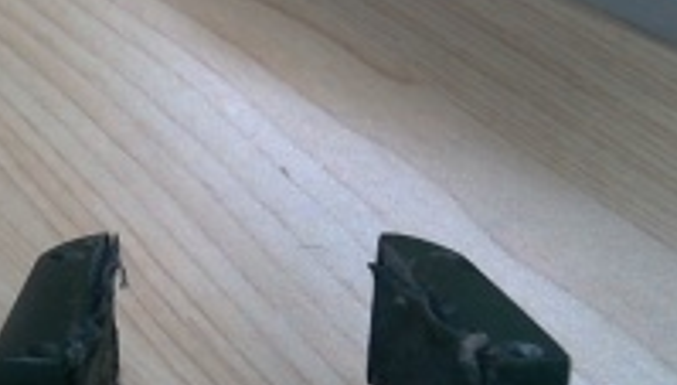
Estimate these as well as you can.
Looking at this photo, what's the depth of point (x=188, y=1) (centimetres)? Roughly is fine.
19

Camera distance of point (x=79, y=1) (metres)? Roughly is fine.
0.19

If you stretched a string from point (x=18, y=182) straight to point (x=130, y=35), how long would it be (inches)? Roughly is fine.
2

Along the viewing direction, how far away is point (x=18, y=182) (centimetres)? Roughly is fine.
17

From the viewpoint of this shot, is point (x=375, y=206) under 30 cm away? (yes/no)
yes

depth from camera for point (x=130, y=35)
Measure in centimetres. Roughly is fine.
19

